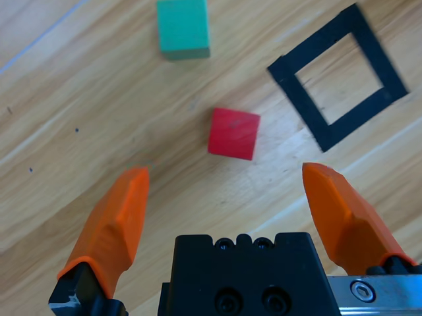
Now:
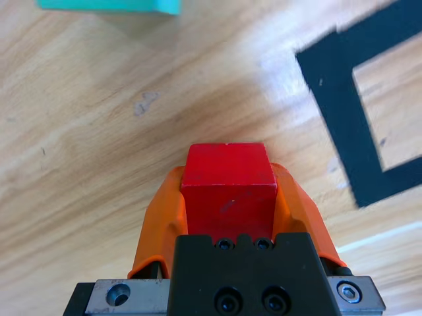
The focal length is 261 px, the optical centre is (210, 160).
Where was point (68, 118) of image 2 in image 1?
[151, 116]
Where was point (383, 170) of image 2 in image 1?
[328, 124]
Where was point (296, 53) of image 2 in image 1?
[267, 67]
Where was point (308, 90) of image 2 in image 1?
[277, 85]
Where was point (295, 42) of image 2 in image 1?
[265, 63]
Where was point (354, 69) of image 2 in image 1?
[295, 73]
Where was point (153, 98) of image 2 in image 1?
[198, 99]
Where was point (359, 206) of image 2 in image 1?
[323, 151]
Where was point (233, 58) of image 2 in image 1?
[237, 73]
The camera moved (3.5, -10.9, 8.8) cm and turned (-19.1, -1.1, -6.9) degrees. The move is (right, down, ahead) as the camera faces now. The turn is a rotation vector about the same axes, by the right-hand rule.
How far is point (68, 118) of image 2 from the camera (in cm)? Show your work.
In image 1: (151, 116)
Lens distortion: small
With the camera's turn undone = (151, 116) rotated by (19.1, 1.1, 6.9) degrees = (161, 10)
Disparity in y = 10 − 118 = -108 px
Pixels from centre = 10 − 160 = -150 px
Depth = (focal length × move down − pixels from centre × move ahead) ÷ disparity = (261 × (-10.9) − (-150) × 8.8) ÷ (-108) = (-2844.9 − (-1320)) ÷ (-108) = -1524.9 ÷ (-108) = 14.1 cm
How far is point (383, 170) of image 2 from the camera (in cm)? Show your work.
In image 1: (328, 124)
Lens distortion: small
With the camera's turn undone = (328, 124) rotated by (19.1, 1.1, 6.9) degrees = (356, 44)
Disparity in y = 44 − 170 = -126 px
Pixels from centre = 44 − 160 = -116 px
Depth = (focal length × move down − pixels from centre × move ahead) ÷ disparity = (261 × (-10.9) − (-116) × 8.8) ÷ (-126) = (-2844.9 − (-1020.8)) ÷ (-126) = -1824.1 ÷ (-126) = 14.5 cm
